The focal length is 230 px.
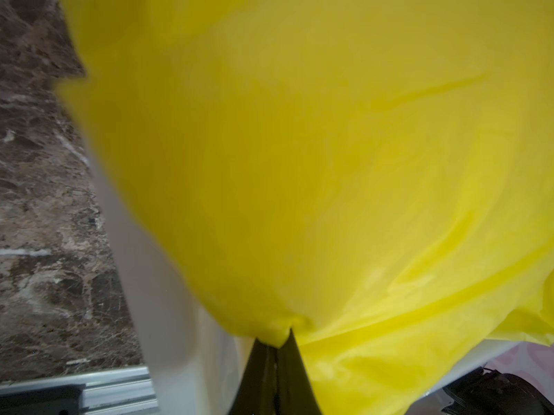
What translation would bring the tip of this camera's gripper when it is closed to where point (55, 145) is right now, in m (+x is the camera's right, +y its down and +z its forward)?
(-0.128, -0.084, 0.038)

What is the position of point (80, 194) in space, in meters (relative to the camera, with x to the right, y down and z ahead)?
(-0.124, -0.008, 0.147)

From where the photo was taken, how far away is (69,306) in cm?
17.1

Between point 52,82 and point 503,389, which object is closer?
point 52,82

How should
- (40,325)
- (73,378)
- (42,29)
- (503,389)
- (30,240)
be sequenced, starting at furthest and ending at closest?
(503,389) > (73,378) > (40,325) > (30,240) > (42,29)

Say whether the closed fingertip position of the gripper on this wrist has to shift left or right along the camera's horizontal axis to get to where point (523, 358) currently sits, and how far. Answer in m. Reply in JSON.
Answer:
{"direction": "right", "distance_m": 0.580}

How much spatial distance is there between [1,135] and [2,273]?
85 mm

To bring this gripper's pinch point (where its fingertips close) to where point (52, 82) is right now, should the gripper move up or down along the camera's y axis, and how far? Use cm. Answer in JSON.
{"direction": "up", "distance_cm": 11.3}

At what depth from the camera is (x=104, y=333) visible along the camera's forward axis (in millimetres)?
189

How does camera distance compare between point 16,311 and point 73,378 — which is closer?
point 16,311

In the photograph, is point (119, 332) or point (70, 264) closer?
point (70, 264)

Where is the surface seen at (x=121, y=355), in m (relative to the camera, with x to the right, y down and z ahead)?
(-0.136, 0.121, 0.203)

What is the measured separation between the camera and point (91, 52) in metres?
0.119

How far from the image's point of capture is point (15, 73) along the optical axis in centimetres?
11.7

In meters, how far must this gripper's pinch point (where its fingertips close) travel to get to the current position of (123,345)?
0.178

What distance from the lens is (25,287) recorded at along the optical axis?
156mm

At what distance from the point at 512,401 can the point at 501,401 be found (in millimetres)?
13

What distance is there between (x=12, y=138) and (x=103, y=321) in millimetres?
134

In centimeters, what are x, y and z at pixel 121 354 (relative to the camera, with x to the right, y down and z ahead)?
(-13.6, 12.0, 20.2)

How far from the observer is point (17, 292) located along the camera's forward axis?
15.5cm

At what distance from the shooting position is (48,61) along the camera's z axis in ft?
0.391

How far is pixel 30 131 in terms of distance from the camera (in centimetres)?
12.7

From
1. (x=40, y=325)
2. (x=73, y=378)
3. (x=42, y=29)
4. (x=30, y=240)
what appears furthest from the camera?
(x=73, y=378)

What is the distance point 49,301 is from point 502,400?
525 millimetres

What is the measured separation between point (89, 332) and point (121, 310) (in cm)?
2.8

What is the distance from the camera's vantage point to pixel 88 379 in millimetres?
200

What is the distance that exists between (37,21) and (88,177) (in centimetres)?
7.5
